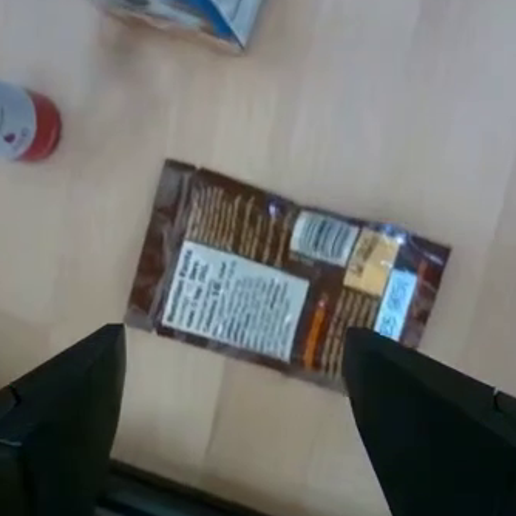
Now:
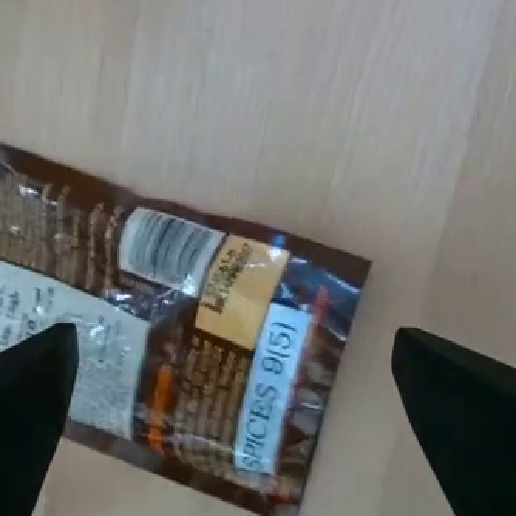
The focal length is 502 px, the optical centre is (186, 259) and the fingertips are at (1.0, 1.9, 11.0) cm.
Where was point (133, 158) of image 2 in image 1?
[292, 181]
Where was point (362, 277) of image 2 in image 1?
[446, 256]
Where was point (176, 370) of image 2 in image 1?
[329, 310]
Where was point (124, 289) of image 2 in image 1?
[291, 262]
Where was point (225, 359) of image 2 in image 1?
[363, 302]
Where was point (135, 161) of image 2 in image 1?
[293, 183]
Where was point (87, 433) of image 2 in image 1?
[254, 357]
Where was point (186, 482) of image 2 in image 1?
[324, 385]
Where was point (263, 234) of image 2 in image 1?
[384, 230]
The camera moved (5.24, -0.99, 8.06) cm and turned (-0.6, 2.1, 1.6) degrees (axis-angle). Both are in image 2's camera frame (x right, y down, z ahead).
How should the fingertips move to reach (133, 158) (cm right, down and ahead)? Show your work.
Match in image 1: (292, 181)
Lens distortion: small
Without the rotation = (292, 181) rotated by (0.6, -2.1, -1.6) degrees = (271, 174)
Disparity in x = 271 - 133 = 138 px
Pixels from centre = 271 - 186 = 85 px
Depth = (focal length * move right - pixels from centre * move ahead) / disparity = (502 * 5.24 - 85 * 8.06) / 138 = (2630.48 - 685.1) / 138 = 1945.38 / 138 = 14.1 cm
Right of the camera = (x - centre x) * depth / focal length = (133 - 186) * 14.1 / 502 = -1.5 cm
Down from the camera = (y - centre y) * depth / focal length = (158 - 259) * 14.1 / 502 = -2.8 cm
From the fingertips = (right, down, depth) - fingertips = (-1.5, -2.8, 14.1) - (1.0, 1.9, 11.0) = (-2.5, -4.7, 3.1) cm
Between the fingers? no
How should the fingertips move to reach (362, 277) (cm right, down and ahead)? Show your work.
Match in image 1: (446, 256)
Lens distortion: small
Without the rotation = (446, 256) rotated by (0.6, -2.1, -1.6) degrees = (423, 244)
Disparity in x = 423 - 362 = 61 px
Pixels from centre = 423 - 186 = 237 px
Depth = (focal length * move right - pixels from centre * move ahead) / disparity = (502 * 5.24 - 237 * 8.06) / 61 = (2630.48 - 1910.22) / 61 = 720.26 / 61 = 11.8 cm
Right of the camera = (x - centre x) * depth / focal length = (362 - 186) * 11.8 / 502 = 4.1 cm
Down from the camera = (y - centre y) * depth / focal length = (277 - 259) * 11.8 / 502 = 0.4 cm
From the fingertips = (right, down, depth) - fingertips = (4.1, 0.4, 11.8) - (1.0, 1.9, 11.0) = (3.1, -1.5, 0.8) cm
Between the fingers? maybe
